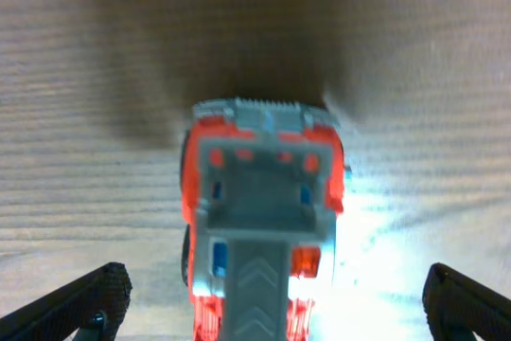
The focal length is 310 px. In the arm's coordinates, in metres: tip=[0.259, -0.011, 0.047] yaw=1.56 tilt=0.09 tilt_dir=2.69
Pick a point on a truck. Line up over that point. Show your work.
Truck: at (262, 208)
Spot straight below the gripper: (267, 280)
Error right in the image ≈ -0.001 m
Error up in the image ≈ 0.022 m
Image right, in the arm's axes = (cos(yaw), sin(yaw)) = (cos(1.56), sin(1.56)) = (0.011, 1.000)
Image up, in the arm's axes = (-sin(yaw), cos(yaw)) = (-1.000, 0.011)
Move = error right · image right + error up · image up = -0.001 · (0.011, 1.000) + 0.022 · (-1.000, 0.011) = (-0.022, -0.001) m
Goal = tip + move = (0.259, -0.011) + (-0.022, -0.001) = (0.237, -0.012) m
Length of the move = √((-0.022)² + (-0.001)²) = 0.022 m
Lined up to begin with (within 0.02 m)? 0.022 ≥ 0.02, so no
